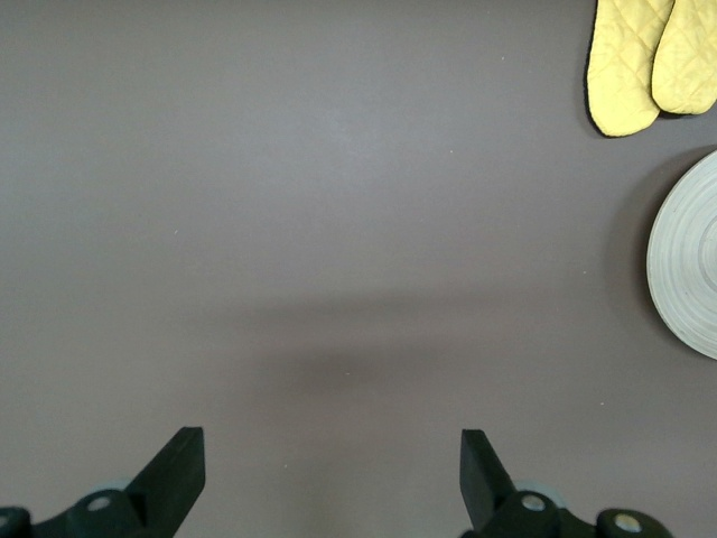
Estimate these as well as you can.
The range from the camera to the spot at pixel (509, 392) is 23.8 inches.
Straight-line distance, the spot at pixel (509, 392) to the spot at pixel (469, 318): 4.8 inches.
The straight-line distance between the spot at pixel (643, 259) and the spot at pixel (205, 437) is 25.6 inches.
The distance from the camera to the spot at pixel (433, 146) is 21.7 inches.
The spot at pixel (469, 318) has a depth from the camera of 23.1 inches.
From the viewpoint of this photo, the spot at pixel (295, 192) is 21.9 inches away.
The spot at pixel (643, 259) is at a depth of 22.8 inches.
